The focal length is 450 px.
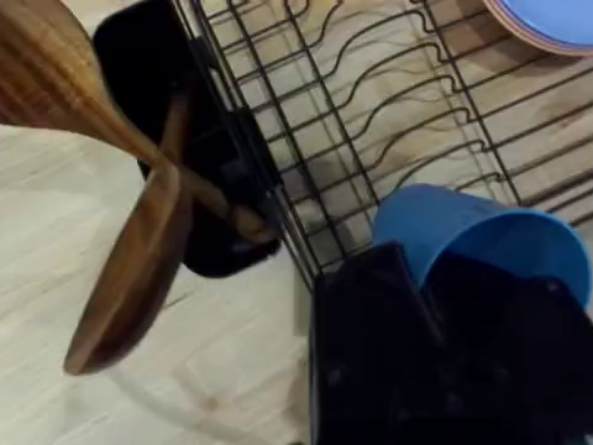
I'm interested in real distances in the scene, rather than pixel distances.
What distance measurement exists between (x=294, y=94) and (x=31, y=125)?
22.0cm

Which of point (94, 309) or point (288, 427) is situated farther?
point (288, 427)

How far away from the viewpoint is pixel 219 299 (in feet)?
1.190

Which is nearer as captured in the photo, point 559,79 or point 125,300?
point 125,300

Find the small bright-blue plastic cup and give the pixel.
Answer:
(491, 235)

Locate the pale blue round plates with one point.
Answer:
[578, 19]

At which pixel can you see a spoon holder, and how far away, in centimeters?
(177, 136), 24.0 centimeters

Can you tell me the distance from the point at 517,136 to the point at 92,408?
0.414 metres

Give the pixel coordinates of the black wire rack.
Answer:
(405,100)

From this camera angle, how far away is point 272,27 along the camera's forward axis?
383 millimetres

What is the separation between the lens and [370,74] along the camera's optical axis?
0.386 meters

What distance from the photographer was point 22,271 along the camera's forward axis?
1.161 ft

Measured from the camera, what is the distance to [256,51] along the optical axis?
0.381 meters

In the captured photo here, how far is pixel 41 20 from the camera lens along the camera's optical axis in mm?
179

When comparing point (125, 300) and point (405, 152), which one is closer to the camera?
point (125, 300)

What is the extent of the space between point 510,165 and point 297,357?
0.806 ft

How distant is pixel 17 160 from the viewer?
36.0cm

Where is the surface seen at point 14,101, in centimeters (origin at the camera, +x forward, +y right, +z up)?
(20.0, -12.4, 5.3)

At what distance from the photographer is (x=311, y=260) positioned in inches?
14.50

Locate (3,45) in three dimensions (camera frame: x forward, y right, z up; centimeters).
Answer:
(18.5, -11.9, 7.2)

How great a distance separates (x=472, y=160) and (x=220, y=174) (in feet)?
0.702
